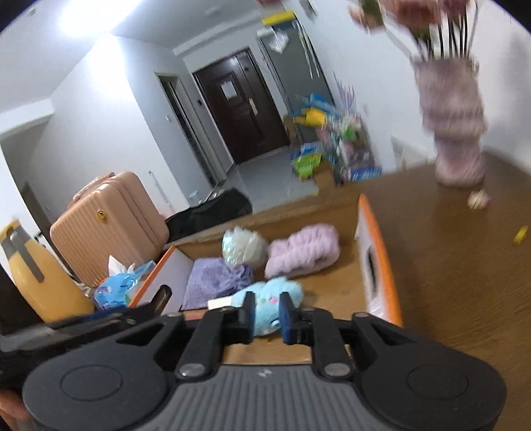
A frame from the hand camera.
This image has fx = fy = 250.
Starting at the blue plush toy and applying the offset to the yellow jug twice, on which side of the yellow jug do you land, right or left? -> left
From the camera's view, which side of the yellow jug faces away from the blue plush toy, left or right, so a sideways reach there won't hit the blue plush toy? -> left
